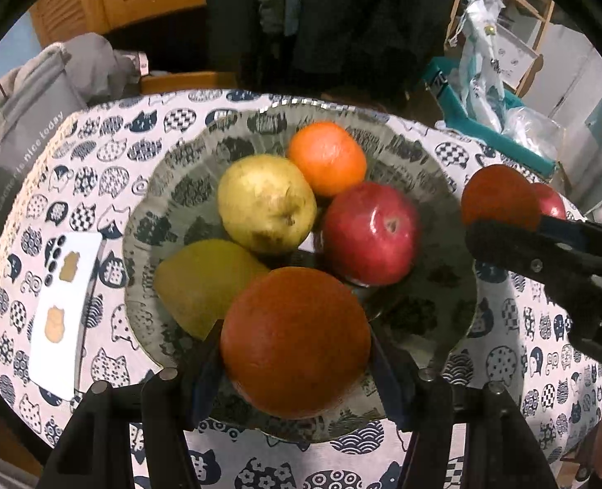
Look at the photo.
How much depth separates the surface at [249, 401] from the surface at [445, 289]? (Unit: cm) Digits only.

8.0

Could you check which is nearer to the camera, the surface at [243, 149] or the surface at [462, 395]?

surface at [462, 395]

For my depth test, please say which of the surface at [351, 340] and the surface at [132, 381] is the farther object.

surface at [132, 381]

Estimate depth: the surface at [493, 344]. (Unit: cm) Digits only.

15.0

The surface at [249, 401] is how far from the surface at [462, 395]? (Unit: cm) Digits only.

7.7

How far does the surface at [132, 381] sit from the surface at [243, 149]? (Unit: cm) Digits only.

22.6

